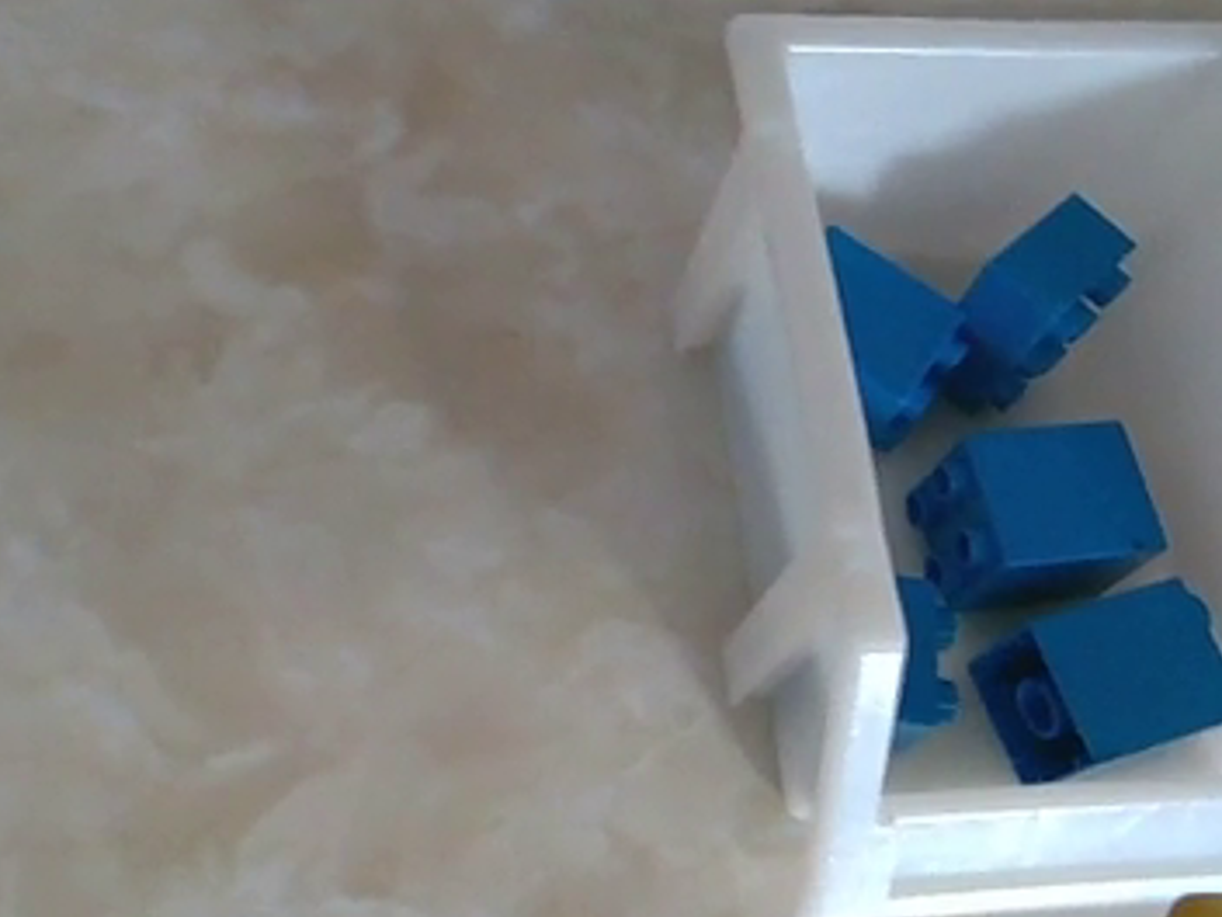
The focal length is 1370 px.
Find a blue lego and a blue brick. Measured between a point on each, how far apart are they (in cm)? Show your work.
Blue lego: at (1116, 675), depth ≈ 28.0 cm
Blue brick: at (1046, 290), depth ≈ 30.3 cm
Gap in the image plane ≈ 8.2 cm
Depth gap = 30.3 − 28.0 = 2.3 cm
Distance = √(gap in the image plane² + depth gap²) = √(8.2² + 2.3²) = 8.5 cm
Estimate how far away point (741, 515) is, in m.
0.33
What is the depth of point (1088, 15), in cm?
40.9
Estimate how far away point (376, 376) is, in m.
0.34
